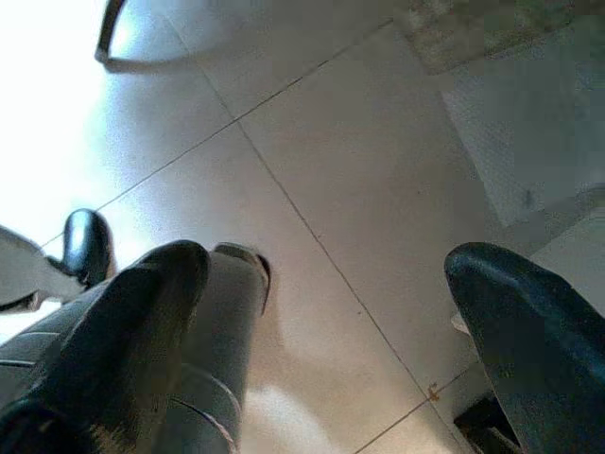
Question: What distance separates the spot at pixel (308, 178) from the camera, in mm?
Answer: 636

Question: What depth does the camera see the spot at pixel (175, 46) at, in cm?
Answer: 63.0

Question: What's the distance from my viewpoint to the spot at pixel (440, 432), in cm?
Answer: 63.5

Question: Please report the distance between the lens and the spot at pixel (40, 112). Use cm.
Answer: 61.8

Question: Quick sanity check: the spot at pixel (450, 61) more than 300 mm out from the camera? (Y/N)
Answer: Y.

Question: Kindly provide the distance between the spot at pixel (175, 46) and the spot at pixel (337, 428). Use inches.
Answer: 26.9

